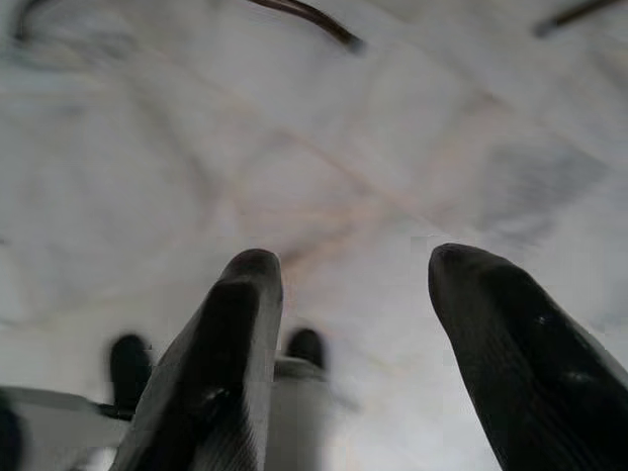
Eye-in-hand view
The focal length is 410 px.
Prompt: What's the distance to pixel [21, 118] from the camera position? Round it.
Response: 79 cm

Prompt: Distance from pixel [195, 86] to pixel [203, 227]? Round it.
Response: 29 cm

Prompt: How do pixel [13, 81] and pixel [203, 227] compare, which is closer to the camera?
Response: pixel [203, 227]

Prompt: At what distance from the camera does pixel [125, 107] appear? Round it.
Response: 78 cm

Prompt: Where along the depth axis is pixel [432, 291], counting from the camera? Round it.
Response: 11 cm

